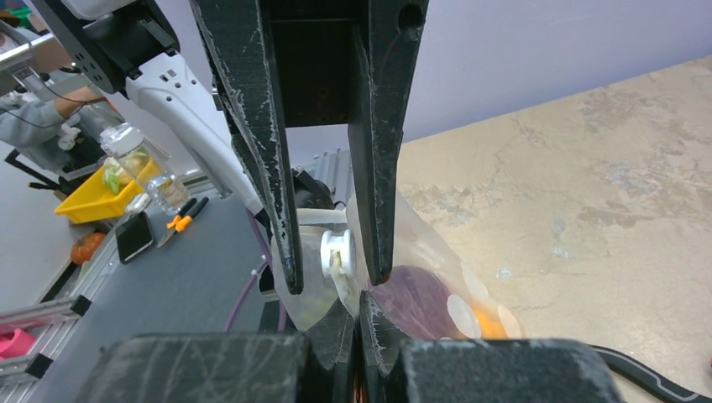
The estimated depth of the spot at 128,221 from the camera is 32.8 inches.
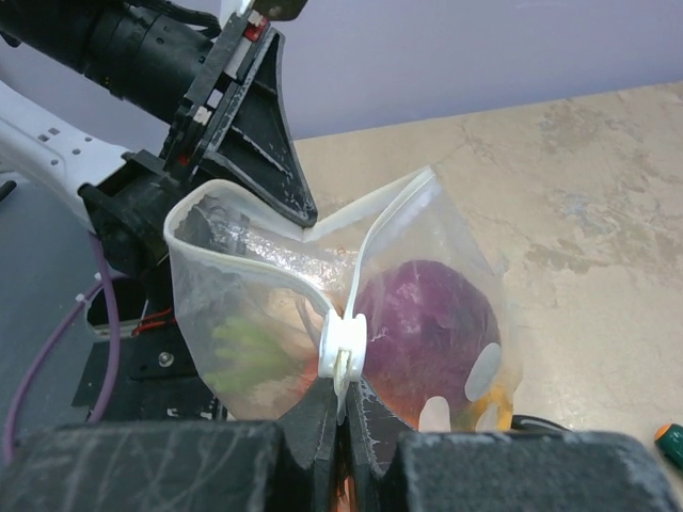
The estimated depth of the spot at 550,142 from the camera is 22.5 inches.
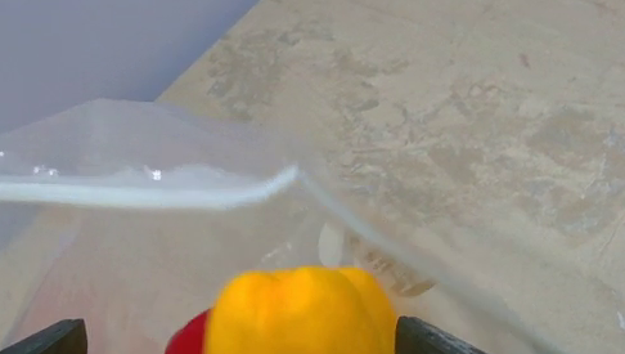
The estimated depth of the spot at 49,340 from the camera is 4.4 inches.
